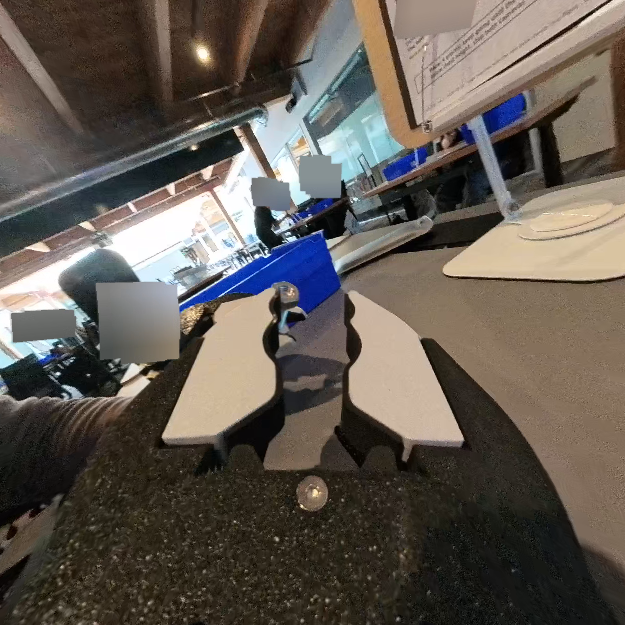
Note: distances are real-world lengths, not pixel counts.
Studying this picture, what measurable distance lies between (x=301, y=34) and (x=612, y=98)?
15.006 ft

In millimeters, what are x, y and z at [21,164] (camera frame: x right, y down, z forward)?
(-3870, -1964, 3489)

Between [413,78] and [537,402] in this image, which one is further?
[413,78]

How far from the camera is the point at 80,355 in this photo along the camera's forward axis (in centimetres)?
354.7

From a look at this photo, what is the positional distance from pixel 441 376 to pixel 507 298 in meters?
0.205

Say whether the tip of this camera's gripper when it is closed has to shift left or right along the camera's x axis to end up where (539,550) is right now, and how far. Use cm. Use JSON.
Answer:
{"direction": "right", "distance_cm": 3.9}

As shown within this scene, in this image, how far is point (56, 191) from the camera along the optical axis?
369.7 centimetres

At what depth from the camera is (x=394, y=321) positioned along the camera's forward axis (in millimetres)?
101

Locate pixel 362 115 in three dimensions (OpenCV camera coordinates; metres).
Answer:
(0.844, -3.314, 4.401)

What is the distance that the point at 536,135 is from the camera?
300.8cm

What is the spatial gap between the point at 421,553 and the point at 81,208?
5.862m

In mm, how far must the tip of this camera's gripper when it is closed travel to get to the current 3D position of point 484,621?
122

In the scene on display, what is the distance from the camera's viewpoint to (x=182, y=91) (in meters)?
4.234

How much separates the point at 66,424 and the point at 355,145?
18.674ft

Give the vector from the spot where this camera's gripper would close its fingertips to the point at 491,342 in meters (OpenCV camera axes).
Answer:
(0.135, 0.033, 0.054)

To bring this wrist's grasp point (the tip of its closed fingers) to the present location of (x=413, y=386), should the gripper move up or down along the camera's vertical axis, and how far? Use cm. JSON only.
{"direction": "down", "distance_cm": 3.1}

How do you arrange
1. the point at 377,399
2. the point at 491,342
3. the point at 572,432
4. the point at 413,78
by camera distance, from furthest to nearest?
the point at 413,78 > the point at 491,342 > the point at 572,432 > the point at 377,399

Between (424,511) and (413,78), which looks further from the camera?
(413,78)

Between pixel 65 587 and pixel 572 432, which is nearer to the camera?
pixel 65 587

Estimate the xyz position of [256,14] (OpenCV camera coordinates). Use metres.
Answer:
(-0.667, -3.575, 3.149)

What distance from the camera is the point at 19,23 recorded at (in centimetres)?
235.7

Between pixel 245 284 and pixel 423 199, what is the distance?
8.997 ft

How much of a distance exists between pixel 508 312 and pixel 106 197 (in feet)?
18.961

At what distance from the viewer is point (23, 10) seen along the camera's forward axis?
229.6 centimetres

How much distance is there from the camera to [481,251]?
1.046 ft

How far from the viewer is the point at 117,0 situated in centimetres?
259.9

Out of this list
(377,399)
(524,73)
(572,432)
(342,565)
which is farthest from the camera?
(524,73)
